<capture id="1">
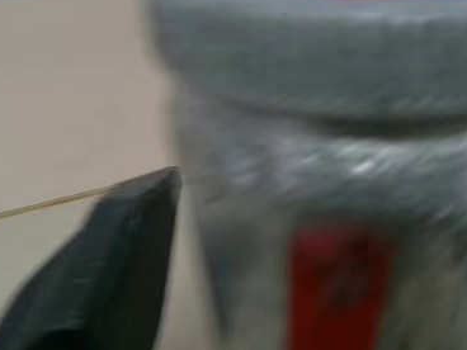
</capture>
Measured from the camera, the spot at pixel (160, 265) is 7cm away.
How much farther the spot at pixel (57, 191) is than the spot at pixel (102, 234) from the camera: 15cm.
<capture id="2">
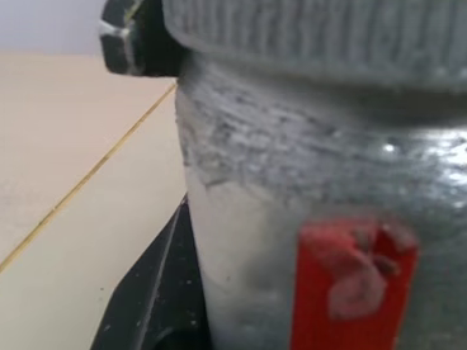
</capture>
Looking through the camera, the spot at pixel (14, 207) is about 40cm away.
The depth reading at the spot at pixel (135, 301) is 7cm.
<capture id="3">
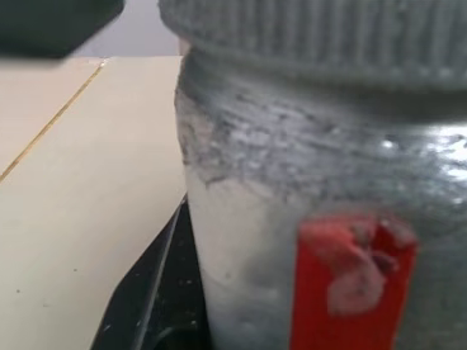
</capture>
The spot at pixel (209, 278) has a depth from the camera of 6cm.
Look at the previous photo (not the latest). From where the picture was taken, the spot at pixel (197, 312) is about 6cm away.
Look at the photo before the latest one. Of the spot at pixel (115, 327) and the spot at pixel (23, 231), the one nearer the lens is the spot at pixel (115, 327).
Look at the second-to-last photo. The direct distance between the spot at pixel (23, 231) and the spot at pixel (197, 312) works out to 34cm.
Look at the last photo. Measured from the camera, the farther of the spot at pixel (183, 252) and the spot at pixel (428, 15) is the spot at pixel (183, 252).
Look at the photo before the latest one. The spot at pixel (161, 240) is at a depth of 8cm.
